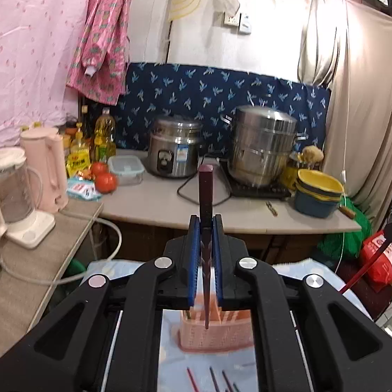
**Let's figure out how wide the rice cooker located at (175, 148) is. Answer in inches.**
8.7 inches wide.

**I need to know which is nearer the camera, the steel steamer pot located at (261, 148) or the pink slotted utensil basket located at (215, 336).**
It's the pink slotted utensil basket.

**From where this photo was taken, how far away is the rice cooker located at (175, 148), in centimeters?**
90.3 centimeters or so.

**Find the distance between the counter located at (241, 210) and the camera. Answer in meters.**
About 0.807 meters from the camera.

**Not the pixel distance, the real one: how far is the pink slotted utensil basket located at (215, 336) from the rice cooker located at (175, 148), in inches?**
Around 29.0 inches, point to point.

